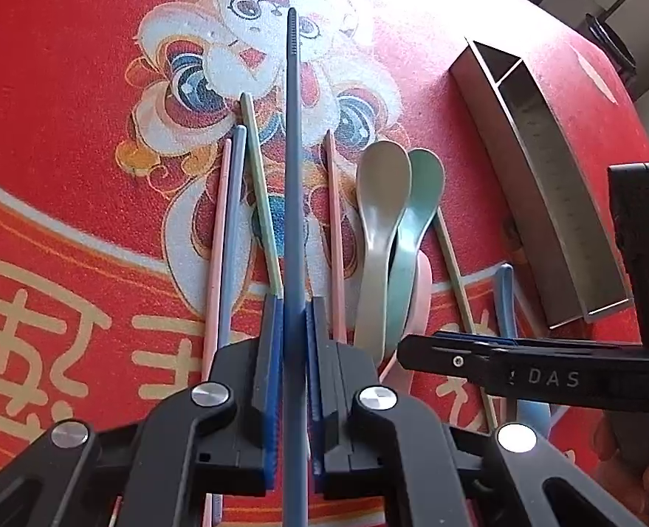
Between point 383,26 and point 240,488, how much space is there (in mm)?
424

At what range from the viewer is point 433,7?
46.0cm

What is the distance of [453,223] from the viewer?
329mm

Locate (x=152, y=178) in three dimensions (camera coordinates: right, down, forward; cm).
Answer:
(-9.5, -4.5, 23.7)

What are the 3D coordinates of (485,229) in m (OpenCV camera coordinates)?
(0.127, -0.024, 0.343)

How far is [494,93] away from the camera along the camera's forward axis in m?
0.36

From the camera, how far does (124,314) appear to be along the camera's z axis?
0.674ft

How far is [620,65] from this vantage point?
1.17m

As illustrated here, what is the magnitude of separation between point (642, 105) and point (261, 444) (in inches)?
89.74

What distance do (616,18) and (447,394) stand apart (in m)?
1.92

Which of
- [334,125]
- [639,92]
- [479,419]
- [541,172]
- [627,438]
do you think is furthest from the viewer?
[639,92]

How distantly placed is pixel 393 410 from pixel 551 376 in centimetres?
10.4

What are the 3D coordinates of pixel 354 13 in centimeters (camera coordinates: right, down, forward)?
(3.2, -23.3, 38.2)

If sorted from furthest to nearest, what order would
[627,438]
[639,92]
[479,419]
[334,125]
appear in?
1. [639,92]
2. [334,125]
3. [479,419]
4. [627,438]

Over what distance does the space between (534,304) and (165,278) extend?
27.5 cm

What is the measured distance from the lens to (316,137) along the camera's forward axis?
301 mm

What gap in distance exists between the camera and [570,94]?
54.3cm

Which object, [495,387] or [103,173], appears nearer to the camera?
[495,387]

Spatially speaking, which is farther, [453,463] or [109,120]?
[109,120]

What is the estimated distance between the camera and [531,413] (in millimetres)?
273

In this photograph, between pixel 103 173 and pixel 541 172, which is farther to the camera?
pixel 541 172

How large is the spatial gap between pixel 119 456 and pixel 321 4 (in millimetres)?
402

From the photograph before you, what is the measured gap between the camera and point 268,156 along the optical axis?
0.28m
